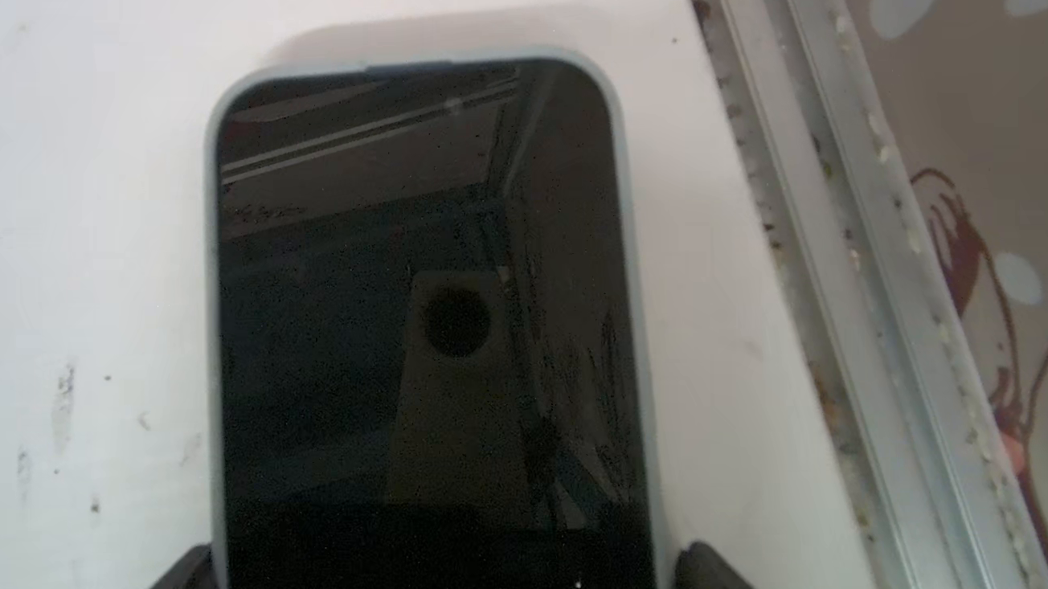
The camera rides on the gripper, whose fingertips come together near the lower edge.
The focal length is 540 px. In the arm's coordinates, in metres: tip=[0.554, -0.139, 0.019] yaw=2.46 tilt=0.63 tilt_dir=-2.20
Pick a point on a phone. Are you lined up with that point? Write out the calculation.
Phone: at (440, 557)
Spot straight below the gripper: (445, 571)
Error right in the picture ≈ 0.000 m
Error up in the picture ≈ 0.005 m
Picture right, in the arm's axes = (cos(yaw), sin(yaw)) = (cos(2.46), sin(2.46)) = (-0.777, 0.630)
Picture up, in the arm's axes = (-sin(yaw), cos(yaw)) = (-0.630, -0.777)
Move = error right × picture right + error up × picture up = 0.000 × (-0.777, 0.630) + 0.005 × (-0.630, -0.777) = (-0.003, -0.004) m
Target = tip + move = (0.554, -0.139) + (-0.003, -0.004) = (0.551, -0.143) m
Length of the move = √((-0.003)² + (-0.004)²) = 0.005 m
Lined up (within 0.02 m)? 0.005 < 0.02, so yes
